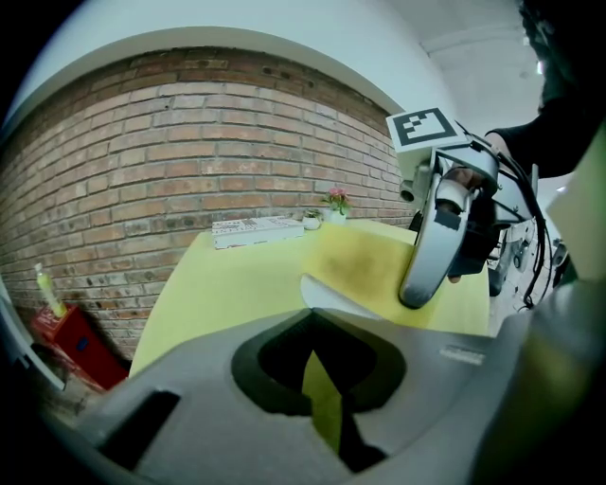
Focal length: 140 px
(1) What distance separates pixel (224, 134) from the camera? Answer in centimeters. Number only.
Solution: 37.2
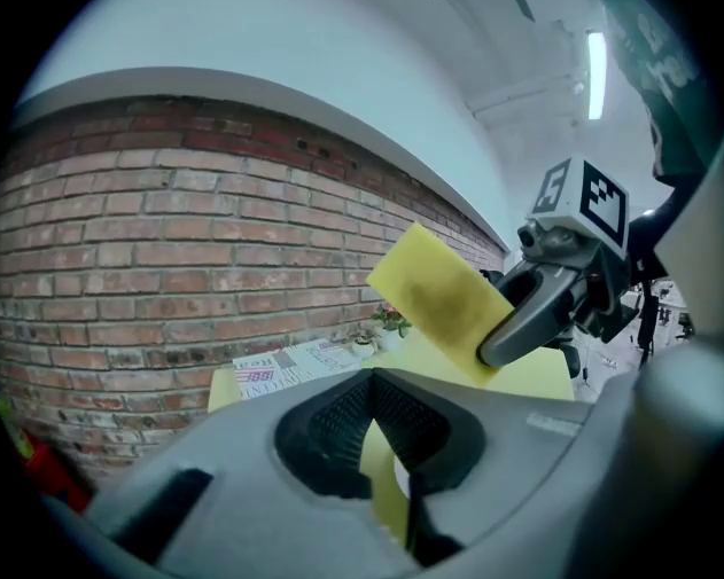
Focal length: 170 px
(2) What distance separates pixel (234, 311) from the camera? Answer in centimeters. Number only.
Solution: 36.0
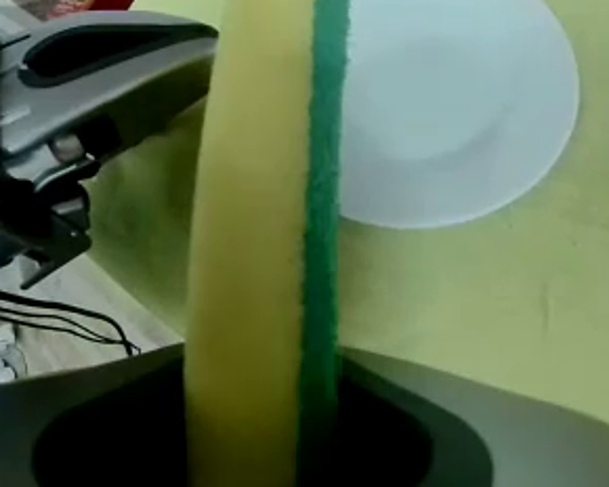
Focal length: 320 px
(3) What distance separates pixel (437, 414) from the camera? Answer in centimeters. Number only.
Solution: 6.6
